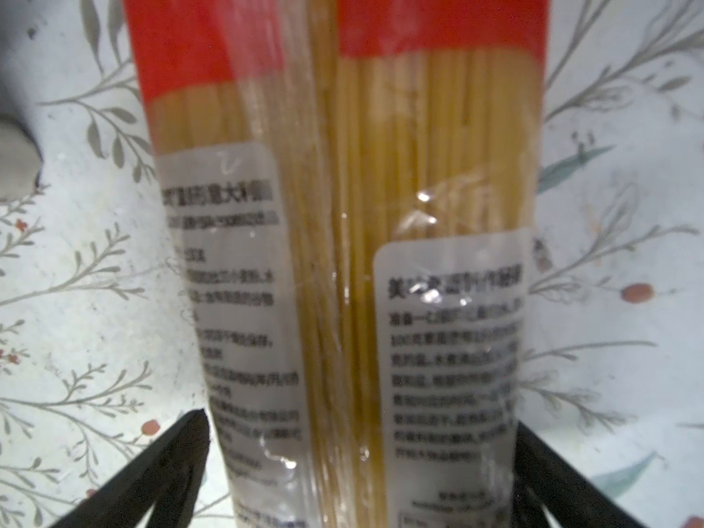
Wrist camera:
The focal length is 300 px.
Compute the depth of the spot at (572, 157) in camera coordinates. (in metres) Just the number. 0.075
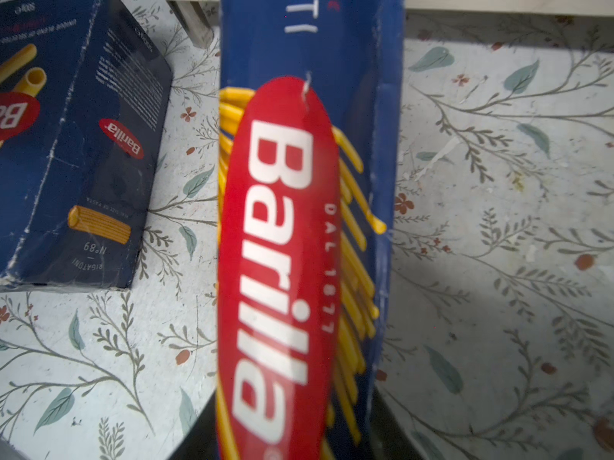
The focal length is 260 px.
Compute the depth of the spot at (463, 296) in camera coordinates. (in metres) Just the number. 0.156
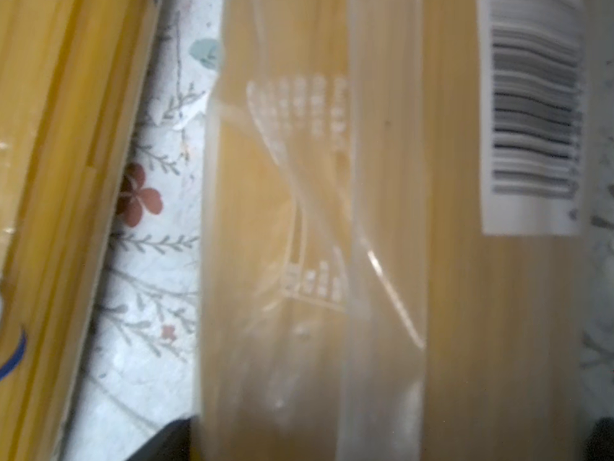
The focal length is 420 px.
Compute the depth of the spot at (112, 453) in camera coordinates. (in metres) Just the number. 0.116
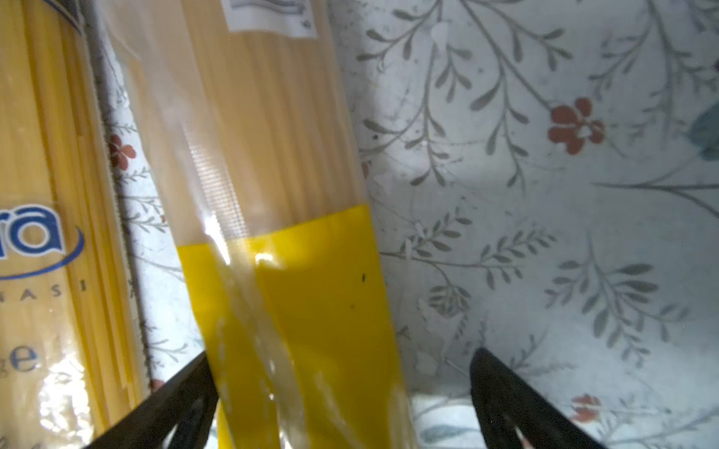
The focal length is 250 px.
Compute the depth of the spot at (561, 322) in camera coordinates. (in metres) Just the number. 0.098
